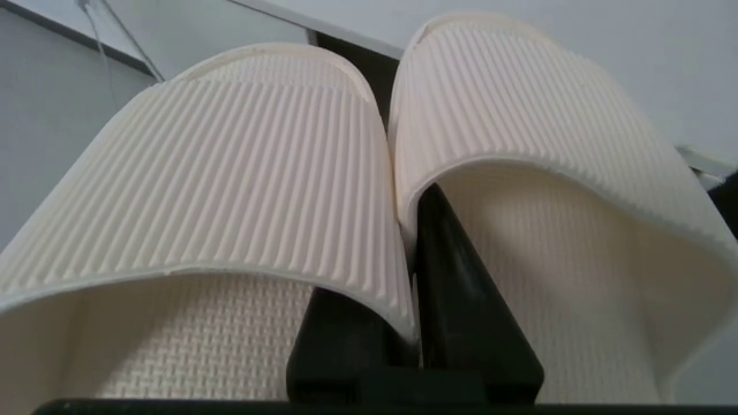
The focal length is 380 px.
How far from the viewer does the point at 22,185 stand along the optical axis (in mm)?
1325

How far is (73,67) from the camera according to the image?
1475 mm

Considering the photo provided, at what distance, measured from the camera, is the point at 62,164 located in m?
1.329

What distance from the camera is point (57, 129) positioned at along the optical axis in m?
1.392

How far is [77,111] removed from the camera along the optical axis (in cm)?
141.0

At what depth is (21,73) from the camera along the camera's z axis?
150.8cm

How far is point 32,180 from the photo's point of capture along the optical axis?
1328mm
